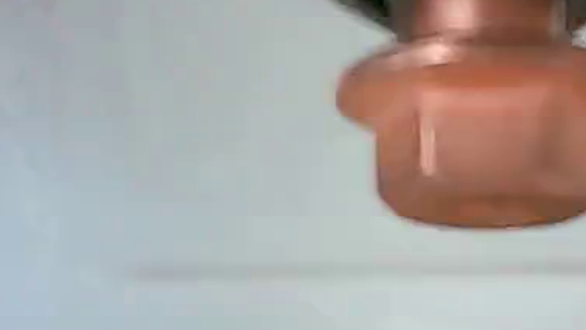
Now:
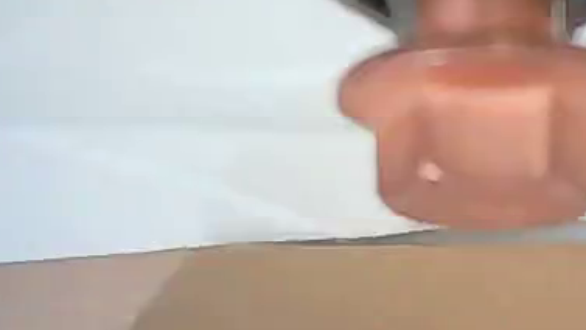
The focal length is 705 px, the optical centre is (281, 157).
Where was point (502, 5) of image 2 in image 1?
moved
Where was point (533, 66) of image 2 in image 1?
moved
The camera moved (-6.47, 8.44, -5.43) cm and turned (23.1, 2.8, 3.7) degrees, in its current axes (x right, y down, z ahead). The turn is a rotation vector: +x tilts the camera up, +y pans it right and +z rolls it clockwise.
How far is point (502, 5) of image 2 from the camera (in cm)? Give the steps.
Same point in image 1: it moved, so can't triangulate
Estimated depth ≈ 7.8 cm
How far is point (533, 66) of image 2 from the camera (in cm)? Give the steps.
Same point in image 1: it moved, so can't triangulate
Estimated depth ≈ 7.7 cm
